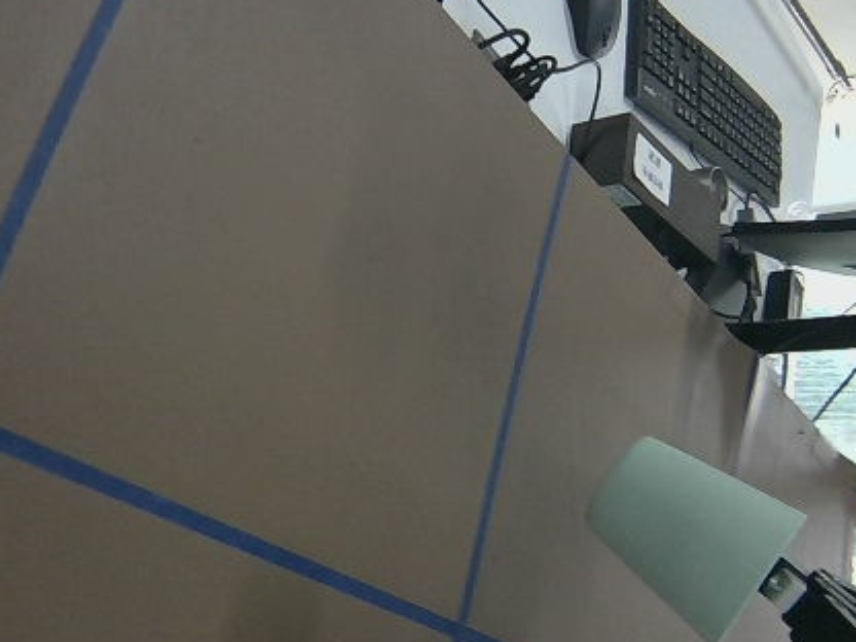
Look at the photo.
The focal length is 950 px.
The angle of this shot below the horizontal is 40 deg.
